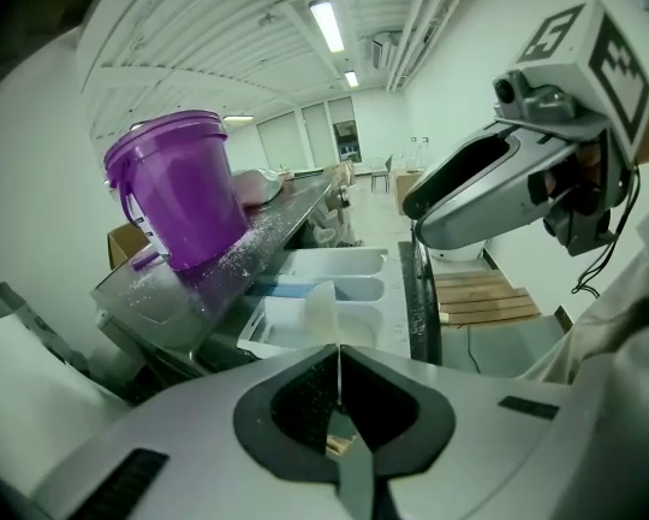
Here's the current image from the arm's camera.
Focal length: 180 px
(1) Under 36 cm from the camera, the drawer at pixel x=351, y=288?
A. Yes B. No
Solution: A. Yes
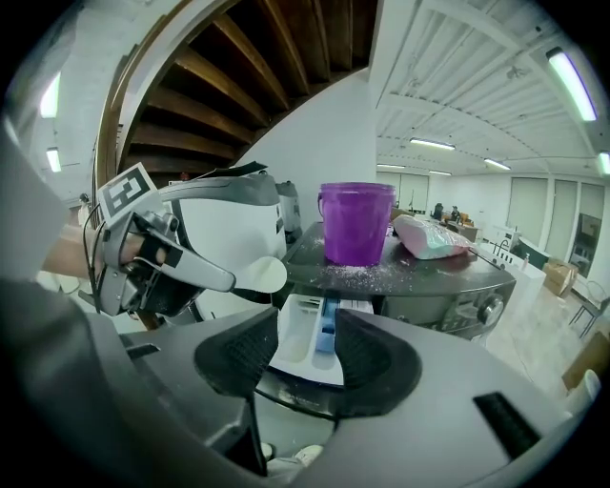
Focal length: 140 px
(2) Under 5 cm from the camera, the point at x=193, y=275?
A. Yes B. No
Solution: B. No
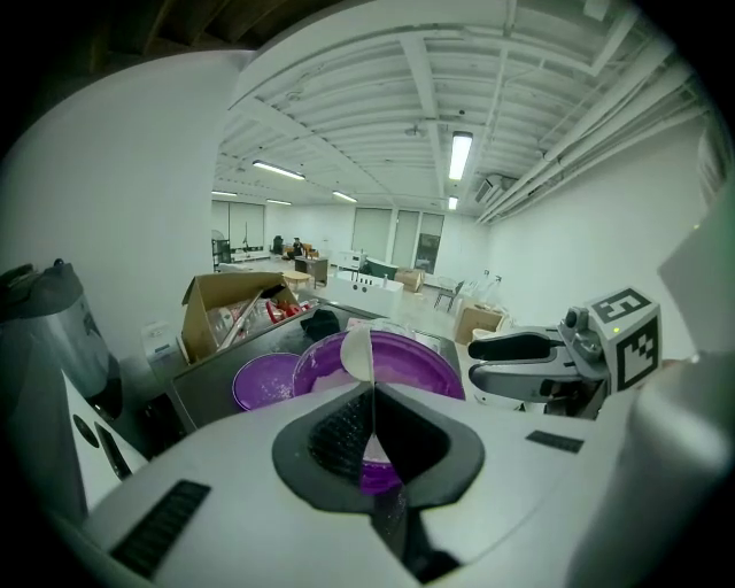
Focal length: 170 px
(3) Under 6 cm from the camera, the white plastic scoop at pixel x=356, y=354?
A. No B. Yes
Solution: A. No
